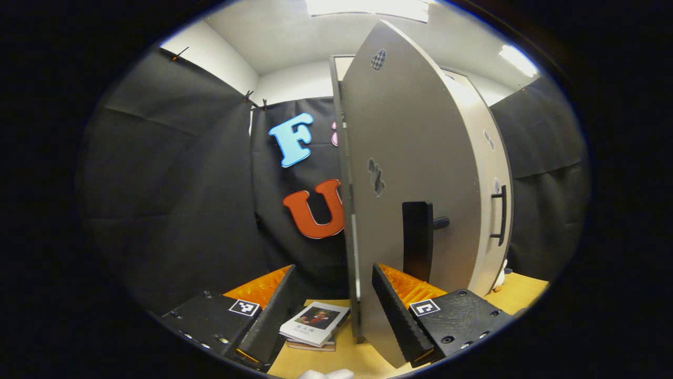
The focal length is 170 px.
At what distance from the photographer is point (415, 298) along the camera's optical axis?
75 millimetres

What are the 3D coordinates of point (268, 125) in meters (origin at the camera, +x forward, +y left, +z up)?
(0.874, 0.406, 0.451)

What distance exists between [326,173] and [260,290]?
810mm

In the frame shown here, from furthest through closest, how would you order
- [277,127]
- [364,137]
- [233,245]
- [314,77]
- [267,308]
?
[314,77]
[277,127]
[233,245]
[364,137]
[267,308]

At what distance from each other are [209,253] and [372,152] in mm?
685

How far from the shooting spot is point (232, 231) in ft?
2.044

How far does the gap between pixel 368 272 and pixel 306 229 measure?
65.8cm

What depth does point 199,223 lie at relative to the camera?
1.499 ft

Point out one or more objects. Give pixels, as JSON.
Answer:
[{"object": "book", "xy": [314, 323]}]

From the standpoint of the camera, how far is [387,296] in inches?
3.55

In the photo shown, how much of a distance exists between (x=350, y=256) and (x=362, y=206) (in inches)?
4.78

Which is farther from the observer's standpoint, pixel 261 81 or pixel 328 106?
pixel 261 81

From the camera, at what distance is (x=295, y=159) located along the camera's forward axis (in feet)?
2.862

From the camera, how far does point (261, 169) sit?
85.2 cm

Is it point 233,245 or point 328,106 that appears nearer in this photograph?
point 233,245

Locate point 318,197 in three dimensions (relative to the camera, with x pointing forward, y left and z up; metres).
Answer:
(0.882, 0.093, -0.040)

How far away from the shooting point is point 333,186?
870 mm

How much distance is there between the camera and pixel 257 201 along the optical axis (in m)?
0.854
